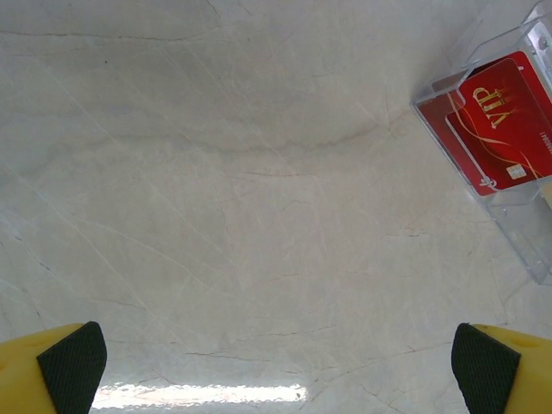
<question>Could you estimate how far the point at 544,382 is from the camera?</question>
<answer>roughly 2.5 in</answer>
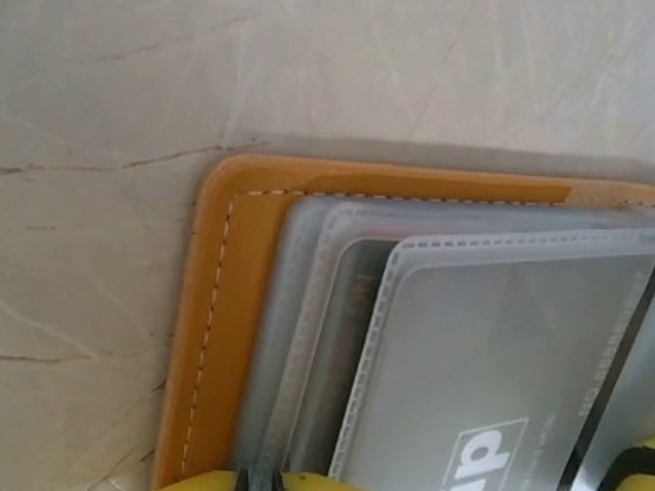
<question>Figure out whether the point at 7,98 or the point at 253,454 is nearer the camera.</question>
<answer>the point at 7,98</answer>
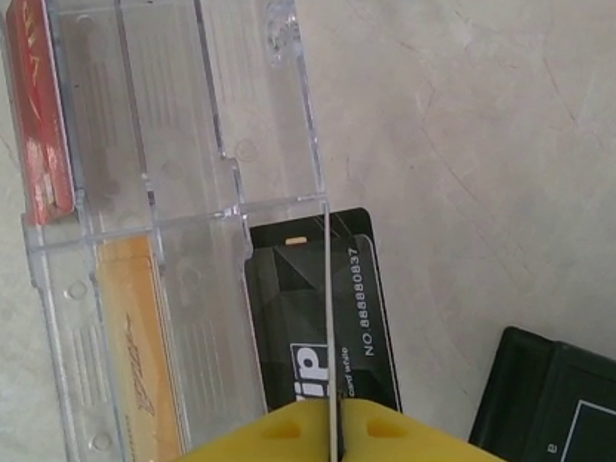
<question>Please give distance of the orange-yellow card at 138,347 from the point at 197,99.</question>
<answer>roughly 4.1 in</answer>
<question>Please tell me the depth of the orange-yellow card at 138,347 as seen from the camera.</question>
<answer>roughly 9.3 in</answer>
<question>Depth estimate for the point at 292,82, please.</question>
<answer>roughly 9.8 in</answer>
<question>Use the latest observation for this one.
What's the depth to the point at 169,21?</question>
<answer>roughly 9.6 in</answer>
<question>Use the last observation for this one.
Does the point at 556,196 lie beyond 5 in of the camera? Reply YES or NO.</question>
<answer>YES</answer>
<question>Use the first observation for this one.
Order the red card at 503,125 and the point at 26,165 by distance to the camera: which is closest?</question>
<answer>the point at 26,165</answer>
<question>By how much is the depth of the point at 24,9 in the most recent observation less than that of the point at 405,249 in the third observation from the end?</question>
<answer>1.3 in</answer>
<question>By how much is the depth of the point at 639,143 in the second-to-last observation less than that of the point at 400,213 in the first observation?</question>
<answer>4.6 in</answer>
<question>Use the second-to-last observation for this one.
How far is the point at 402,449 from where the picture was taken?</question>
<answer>roughly 3.8 in</answer>
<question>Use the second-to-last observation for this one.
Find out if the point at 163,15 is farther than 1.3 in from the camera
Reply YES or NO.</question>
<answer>YES</answer>
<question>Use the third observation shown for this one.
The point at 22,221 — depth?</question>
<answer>roughly 9.2 in</answer>
